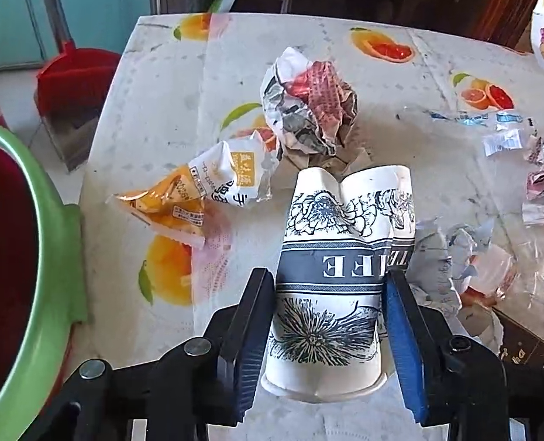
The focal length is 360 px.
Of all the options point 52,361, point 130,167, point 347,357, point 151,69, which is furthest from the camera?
point 151,69

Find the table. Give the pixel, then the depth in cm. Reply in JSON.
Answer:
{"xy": [157, 73], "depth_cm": 27.9}

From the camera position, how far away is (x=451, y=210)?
236 millimetres

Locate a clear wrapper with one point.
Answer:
(481, 121)

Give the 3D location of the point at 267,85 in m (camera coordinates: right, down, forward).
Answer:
(-0.005, -0.085, 0.216)

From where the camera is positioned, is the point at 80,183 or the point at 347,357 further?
the point at 80,183

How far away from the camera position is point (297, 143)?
208mm

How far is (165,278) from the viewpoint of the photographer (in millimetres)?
200

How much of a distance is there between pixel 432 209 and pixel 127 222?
205mm

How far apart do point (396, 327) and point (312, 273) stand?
0.03 meters

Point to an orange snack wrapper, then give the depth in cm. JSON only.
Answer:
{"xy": [198, 184], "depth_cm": 18.8}

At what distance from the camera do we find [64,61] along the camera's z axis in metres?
0.67

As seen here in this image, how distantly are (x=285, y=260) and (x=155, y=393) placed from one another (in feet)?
0.22

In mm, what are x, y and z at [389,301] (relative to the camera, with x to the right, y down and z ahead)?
(36, 26, 106)

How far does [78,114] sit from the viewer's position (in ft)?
2.54

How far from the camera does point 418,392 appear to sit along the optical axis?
7.0cm

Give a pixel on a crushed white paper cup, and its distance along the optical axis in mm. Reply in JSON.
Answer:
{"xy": [338, 266], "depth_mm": 112}

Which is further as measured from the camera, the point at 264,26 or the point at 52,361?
the point at 264,26

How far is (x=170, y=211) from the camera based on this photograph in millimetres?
194

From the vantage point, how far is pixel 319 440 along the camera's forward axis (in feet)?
0.53

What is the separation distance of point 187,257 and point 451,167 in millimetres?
206
